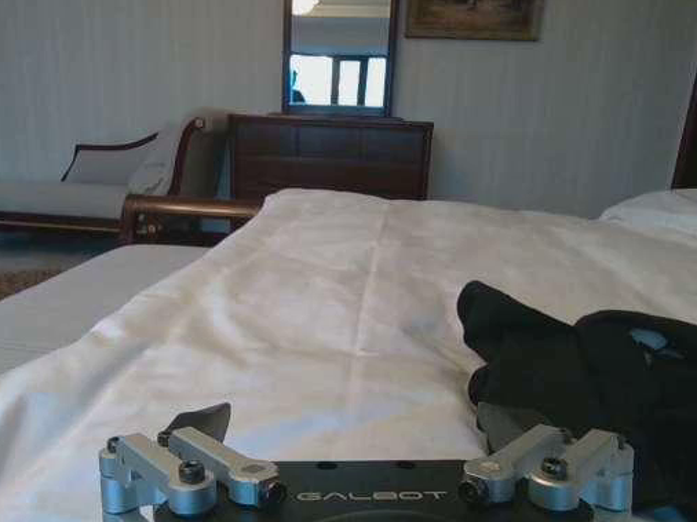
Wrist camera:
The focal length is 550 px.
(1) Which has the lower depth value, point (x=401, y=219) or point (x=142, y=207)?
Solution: Point (x=401, y=219)
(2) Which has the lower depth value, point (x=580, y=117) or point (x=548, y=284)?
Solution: Point (x=548, y=284)
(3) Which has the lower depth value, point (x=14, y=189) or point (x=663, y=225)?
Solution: Point (x=663, y=225)
